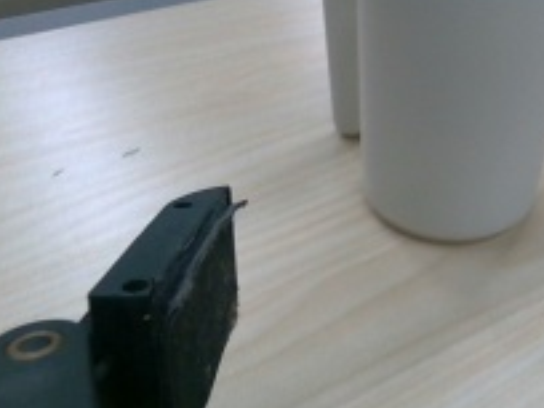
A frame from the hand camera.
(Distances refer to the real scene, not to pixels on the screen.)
The straight-line distance between point (x=150, y=342) and point (x=321, y=308) is 12.3 centimetres.
The direct distance between point (x=262, y=17) and point (x=140, y=358) works out to 38.0 centimetres.
The actual distance between point (x=454, y=116) and point (x=286, y=286) is close to 8.0 centimetres.
Point (x=286, y=286) and point (x=214, y=172) differ in depth, and the closer of them is point (x=286, y=286).
In this photo, of point (x=454, y=116) and point (x=262, y=17), the more distant one is point (x=262, y=17).
The photo places point (x=150, y=342) at a depth of 7.2 centimetres.
